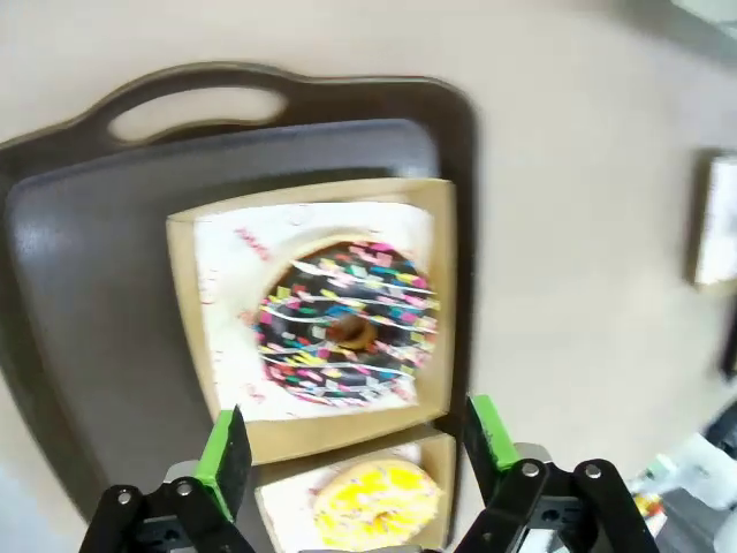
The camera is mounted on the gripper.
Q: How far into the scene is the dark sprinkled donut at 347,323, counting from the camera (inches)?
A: It's roughly 7.9 inches from the lens.
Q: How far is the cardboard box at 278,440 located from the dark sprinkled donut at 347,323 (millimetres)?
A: Around 85 millimetres.
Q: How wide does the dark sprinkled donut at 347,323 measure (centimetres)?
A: Looks like 9.1 centimetres.
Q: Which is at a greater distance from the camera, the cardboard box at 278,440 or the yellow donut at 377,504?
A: It would be the yellow donut.
